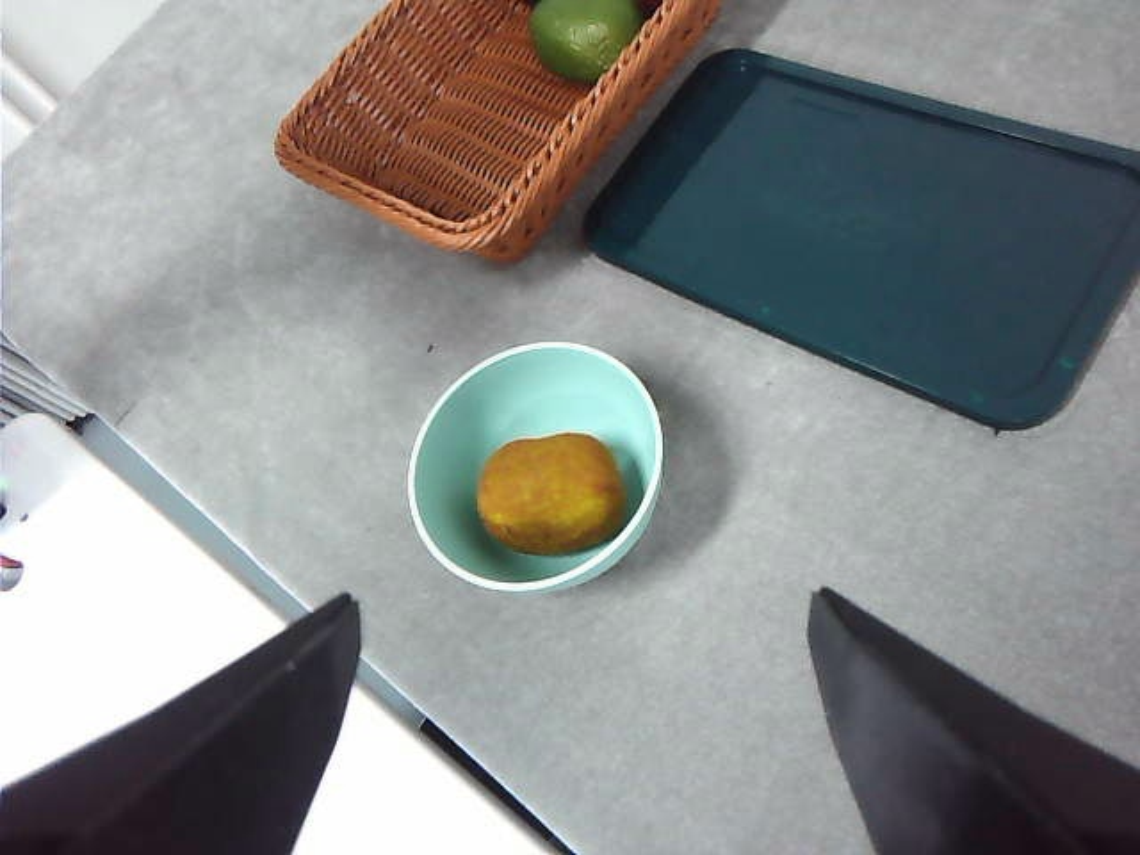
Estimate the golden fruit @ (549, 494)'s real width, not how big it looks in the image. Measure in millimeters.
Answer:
67 mm.
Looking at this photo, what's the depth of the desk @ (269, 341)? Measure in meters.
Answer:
0.509 m.
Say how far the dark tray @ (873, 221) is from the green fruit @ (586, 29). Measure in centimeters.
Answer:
19.8 cm.
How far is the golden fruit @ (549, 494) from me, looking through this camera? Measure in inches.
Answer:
14.1 in.
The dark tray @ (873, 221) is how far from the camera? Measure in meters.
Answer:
0.420 m.
